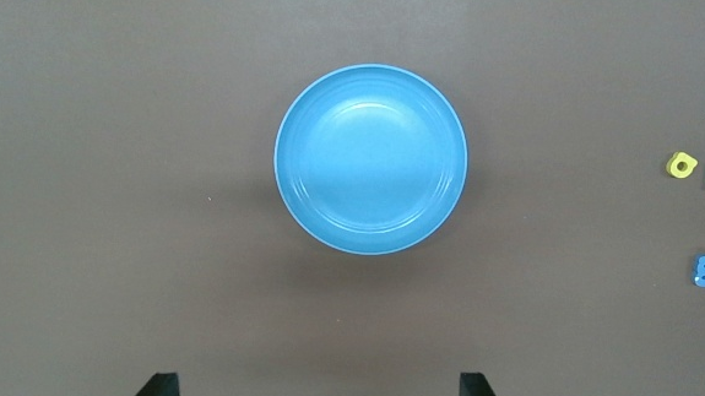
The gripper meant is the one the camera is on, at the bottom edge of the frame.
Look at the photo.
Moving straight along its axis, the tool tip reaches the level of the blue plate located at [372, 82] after 33 centimeters.
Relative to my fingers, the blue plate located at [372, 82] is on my right.
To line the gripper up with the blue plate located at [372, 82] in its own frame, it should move 3 centimeters to the right and 16 centimeters up.
